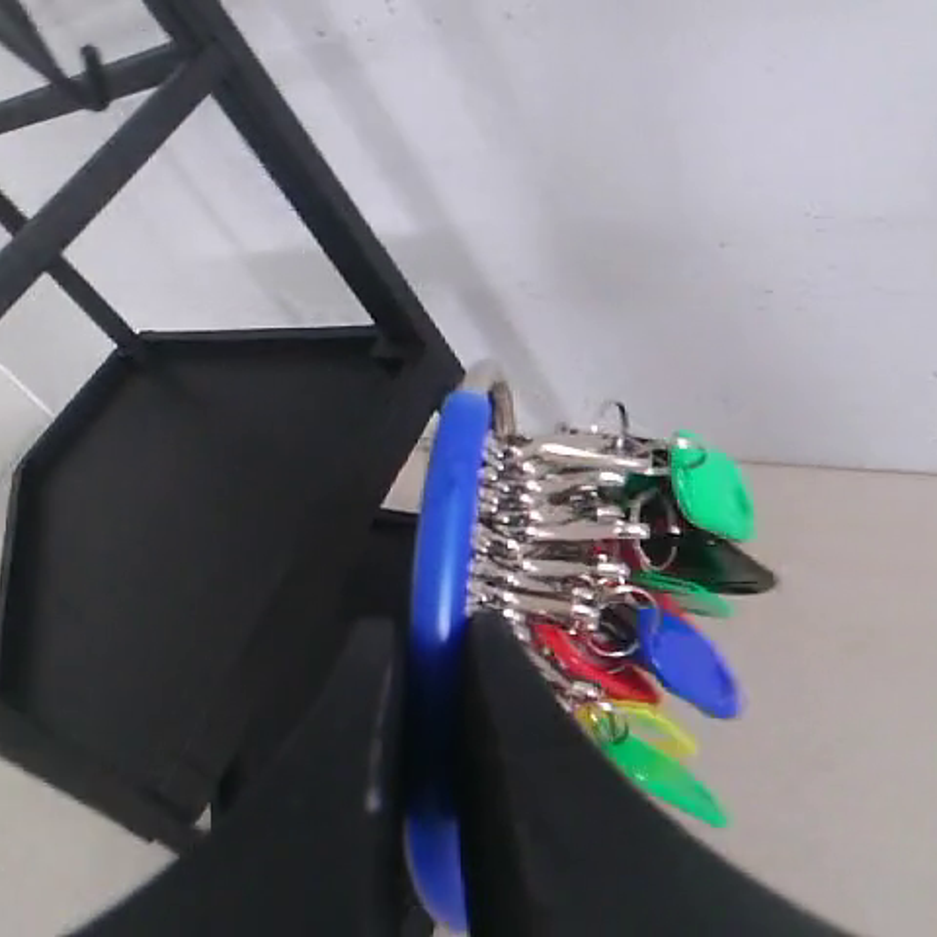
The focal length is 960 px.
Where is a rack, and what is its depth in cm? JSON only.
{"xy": [180, 498], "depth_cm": 43.5}
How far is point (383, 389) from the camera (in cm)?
41.3
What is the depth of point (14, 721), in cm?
27.7
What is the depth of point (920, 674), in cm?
40.6
